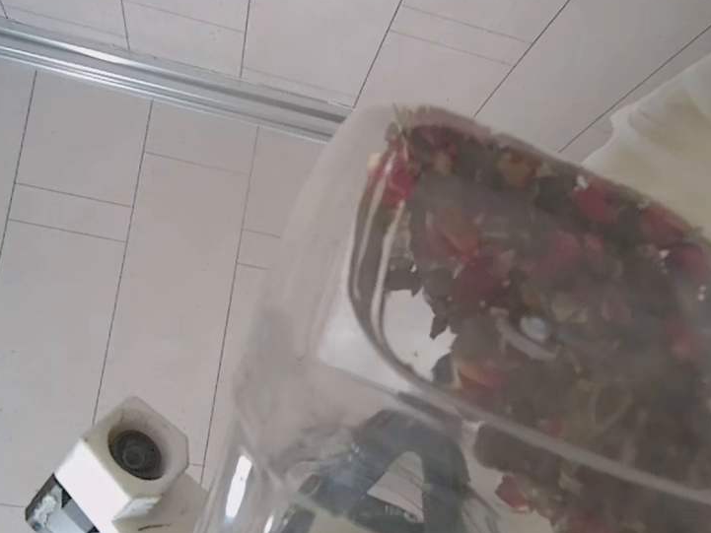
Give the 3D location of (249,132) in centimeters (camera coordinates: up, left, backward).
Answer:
(13.7, 11.8, -76.0)

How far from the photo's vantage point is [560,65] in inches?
25.31

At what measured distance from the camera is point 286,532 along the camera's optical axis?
0.269 ft

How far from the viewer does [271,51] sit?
0.69 m

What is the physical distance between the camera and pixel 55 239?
2.298 feet

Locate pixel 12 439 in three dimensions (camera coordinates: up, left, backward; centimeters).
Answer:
(-16.3, 34.1, -66.0)

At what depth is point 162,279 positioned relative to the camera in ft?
2.34

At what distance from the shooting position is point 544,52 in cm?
63.0

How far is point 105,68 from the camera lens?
725 mm

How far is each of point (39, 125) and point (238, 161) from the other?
0.675 feet

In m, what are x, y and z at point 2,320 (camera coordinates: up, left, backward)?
(-0.053, 0.356, -0.677)

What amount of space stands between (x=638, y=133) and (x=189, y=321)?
22.00 inches

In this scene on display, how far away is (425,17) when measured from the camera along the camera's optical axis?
0.61 meters

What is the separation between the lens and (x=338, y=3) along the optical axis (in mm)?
609

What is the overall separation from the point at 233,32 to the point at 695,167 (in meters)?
0.53

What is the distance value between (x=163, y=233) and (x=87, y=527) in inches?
20.34
